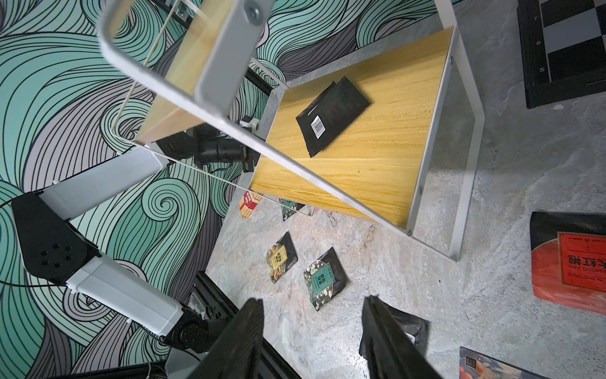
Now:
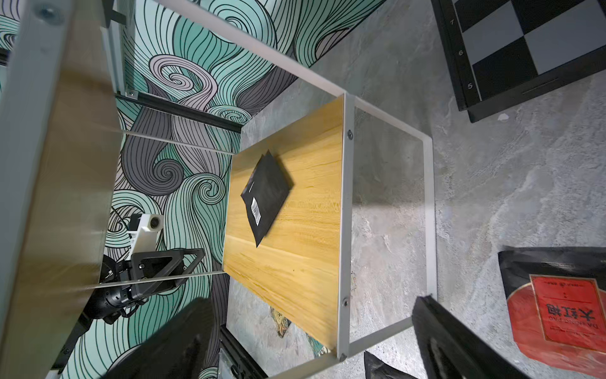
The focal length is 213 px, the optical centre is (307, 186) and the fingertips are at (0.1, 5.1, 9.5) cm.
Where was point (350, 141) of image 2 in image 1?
[450, 65]
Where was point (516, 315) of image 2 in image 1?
[538, 263]
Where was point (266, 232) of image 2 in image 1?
[325, 146]
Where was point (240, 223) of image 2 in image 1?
[288, 144]
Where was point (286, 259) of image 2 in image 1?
[349, 164]
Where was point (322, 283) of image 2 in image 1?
[397, 175]
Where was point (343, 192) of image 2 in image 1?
[438, 102]
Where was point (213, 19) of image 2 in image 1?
out of view
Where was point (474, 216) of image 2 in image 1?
[513, 184]
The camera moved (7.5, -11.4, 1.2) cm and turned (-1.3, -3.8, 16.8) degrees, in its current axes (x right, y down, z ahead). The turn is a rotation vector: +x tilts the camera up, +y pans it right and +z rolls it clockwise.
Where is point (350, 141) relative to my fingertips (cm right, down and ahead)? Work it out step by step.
Same point in image 1: (450, 65)
Lens distortion: small
With the camera's turn undone = (450, 65) rotated by (1.3, 3.8, -16.8) degrees = (429, 13)
Shift in y = 13 - 141 = -128 px
Pixels from centre = 13 - 186 = -173 px
Depth = (focal length * move down - pixels from centre * move ahead) / shift = (213 * (-11.4) - (-173) * 1.2) / (-128) = (-2428.2 - (-207.6)) / (-128) = -2220.6 / (-128) = 17.3 cm
Right of the camera ≈ 3.5 cm
Down from the camera ≈ -3.4 cm
From the fingertips = (right, down, depth) - fingertips = (3.5, -3.4, 17.3) - (0.1, 5.1, 9.5) = (3.4, -8.5, 7.8) cm
Between the fingers? no
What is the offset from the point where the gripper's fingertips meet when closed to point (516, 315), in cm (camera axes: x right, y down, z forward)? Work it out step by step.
Same point in image 1: (538, 263)
Lens distortion: small
With the camera's turn undone = (538, 263) rotated by (1.3, 3.8, -16.8) degrees = (583, 186)
Shift in y = 186 - 315 = -129 px
Pixels from centre = 186 - 186 = 0 px
Depth = (focal length * move down - pixels from centre * move ahead) / shift = (213 * (-11.4) - 0 * 1.2) / (-129) = (-2428.2 - 0) / (-129) = -2428.2 / (-129) = 18.8 cm
Right of the camera ≈ 18.5 cm
Down from the camera ≈ 10.7 cm
From the fingertips = (right, down, depth) - fingertips = (18.5, 10.7, 18.8) - (0.1, 5.1, 9.5) = (18.4, 5.6, 9.3) cm
Between the fingers? no
